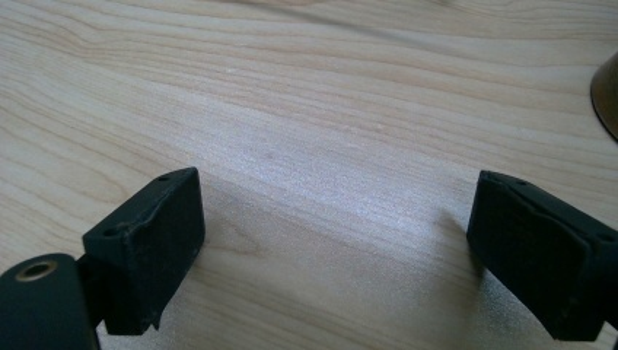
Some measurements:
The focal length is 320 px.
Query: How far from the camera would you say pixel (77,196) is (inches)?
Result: 4 inches
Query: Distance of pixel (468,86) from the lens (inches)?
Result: 5 inches
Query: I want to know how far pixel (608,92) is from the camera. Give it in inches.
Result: 5 inches
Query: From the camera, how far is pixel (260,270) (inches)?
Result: 4 inches
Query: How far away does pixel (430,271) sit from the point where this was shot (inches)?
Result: 4 inches
